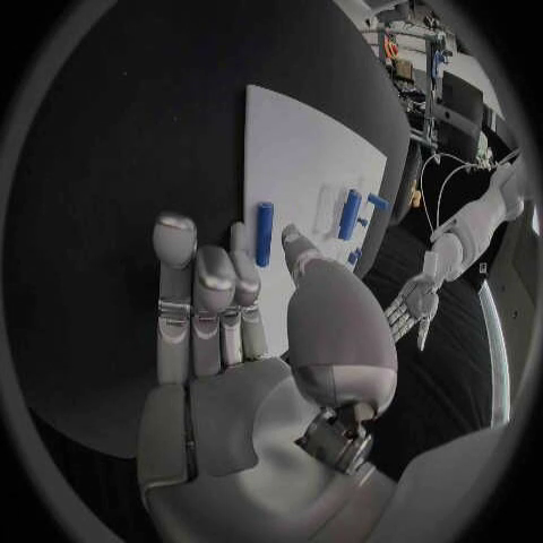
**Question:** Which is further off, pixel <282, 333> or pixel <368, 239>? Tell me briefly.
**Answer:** Of pixel <282, 333> and pixel <368, 239>, the camera is farther from pixel <368, 239>.

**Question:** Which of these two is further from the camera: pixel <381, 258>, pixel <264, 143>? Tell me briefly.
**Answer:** Of the two, pixel <381, 258> and pixel <264, 143>, the farther is pixel <381, 258>.

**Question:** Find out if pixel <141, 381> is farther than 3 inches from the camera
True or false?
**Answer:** True

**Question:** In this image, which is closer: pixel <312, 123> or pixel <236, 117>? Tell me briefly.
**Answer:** In the depth comparison of pixel <312, 123> and pixel <236, 117>, the closer one is pixel <236, 117>.

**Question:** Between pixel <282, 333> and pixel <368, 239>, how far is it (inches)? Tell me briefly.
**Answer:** distance from pixel <368, 239> to pixel <282, 333> is roughly 15.3 inches

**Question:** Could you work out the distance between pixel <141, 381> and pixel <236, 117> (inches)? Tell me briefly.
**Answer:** The segment joining pixel <141, 381> and pixel <236, 117> has a length of 9.8 inches.

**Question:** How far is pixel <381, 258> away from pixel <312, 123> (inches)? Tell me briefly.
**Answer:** The direct distance between pixel <381, 258> and pixel <312, 123> works out to 69.1 inches.

